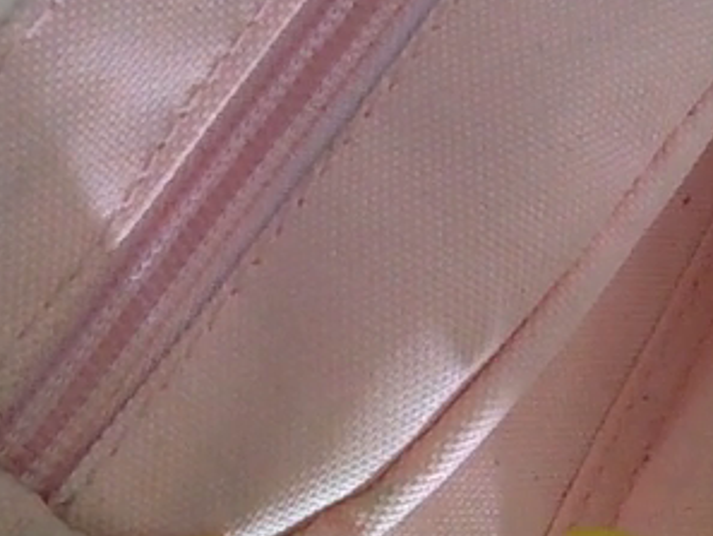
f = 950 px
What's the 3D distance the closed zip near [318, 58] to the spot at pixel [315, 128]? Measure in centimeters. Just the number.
0.7
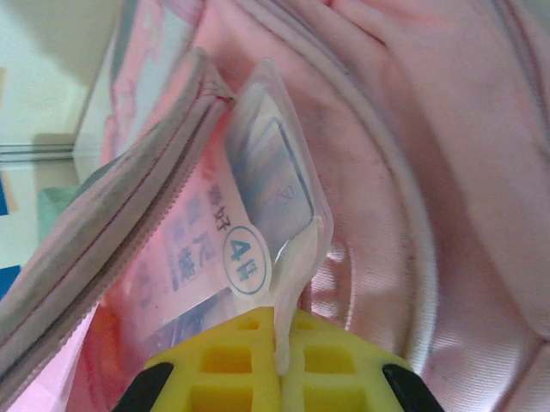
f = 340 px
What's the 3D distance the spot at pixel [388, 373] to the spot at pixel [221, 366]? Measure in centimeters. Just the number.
3.4
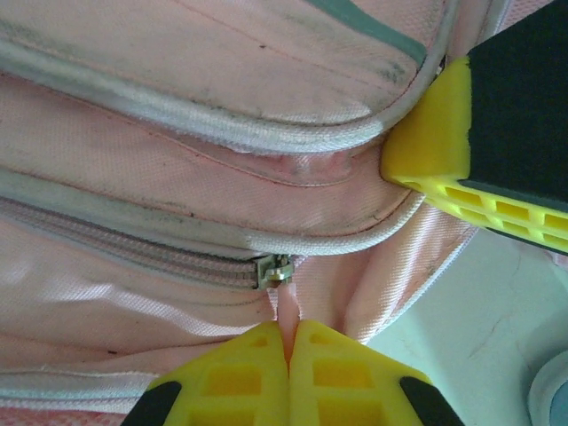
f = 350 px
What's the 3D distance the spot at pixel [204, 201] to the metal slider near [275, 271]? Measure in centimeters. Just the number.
2.6
